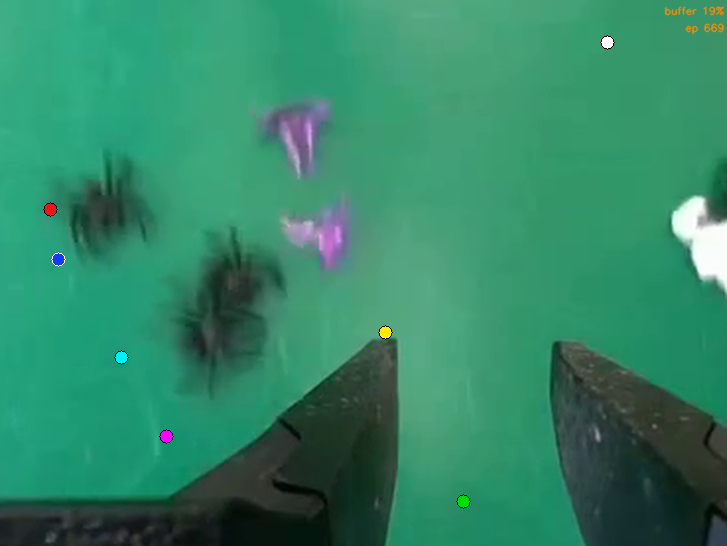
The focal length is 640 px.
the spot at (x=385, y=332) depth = 20.3 centimeters
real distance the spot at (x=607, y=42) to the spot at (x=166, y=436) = 21.0 centimeters
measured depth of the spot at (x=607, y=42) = 23.8 centimeters
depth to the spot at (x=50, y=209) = 20.4 centimeters
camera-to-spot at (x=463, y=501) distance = 19.2 centimeters
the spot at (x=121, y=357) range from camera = 19.5 centimeters
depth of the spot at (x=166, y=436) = 19.0 centimeters
